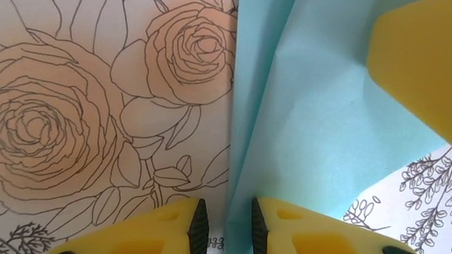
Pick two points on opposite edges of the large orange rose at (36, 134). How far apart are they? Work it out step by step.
Real span: about 4.0 cm
Endpoints: (11, 46), (58, 208)
Span in the image = sqrt((58 - 11)^2 + (208 - 46)^2) = 169 px
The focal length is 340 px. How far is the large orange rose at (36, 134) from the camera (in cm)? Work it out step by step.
Distance from the camera = focal length * real span / span in the image = 340 * 4.0 / 169 = 8.0 cm
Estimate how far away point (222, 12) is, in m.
0.087
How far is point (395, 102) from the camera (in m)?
0.099
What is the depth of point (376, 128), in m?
0.100
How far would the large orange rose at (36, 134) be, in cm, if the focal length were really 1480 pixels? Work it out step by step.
Distance from the camera = focal length * real span / span in the image = 1480 * 4.0 / 169 = 35.0 cm
